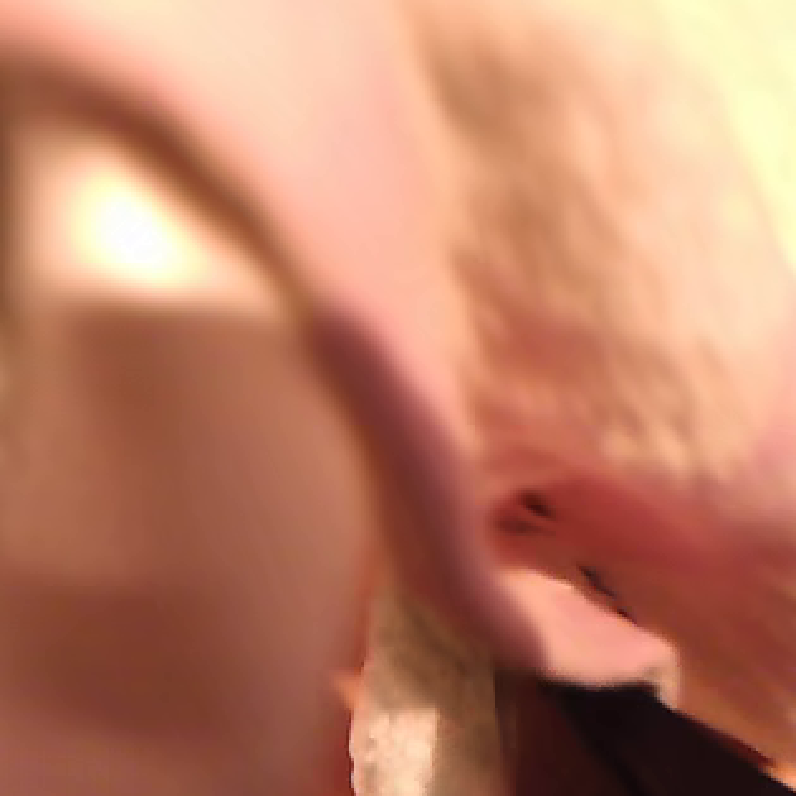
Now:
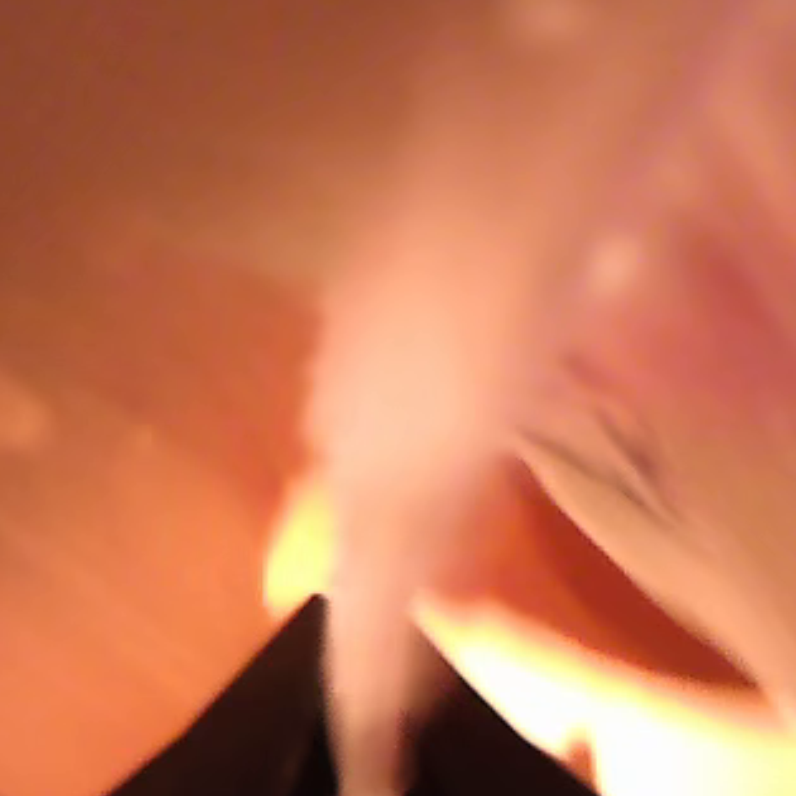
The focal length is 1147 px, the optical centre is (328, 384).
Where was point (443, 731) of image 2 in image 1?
on the gripper
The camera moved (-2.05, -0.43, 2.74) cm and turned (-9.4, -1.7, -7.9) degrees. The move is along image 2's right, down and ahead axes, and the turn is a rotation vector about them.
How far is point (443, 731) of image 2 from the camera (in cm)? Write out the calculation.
Same point in image 1: it moves with the camera, so can't triangulate
Depth by eye ≈ 9.7 cm
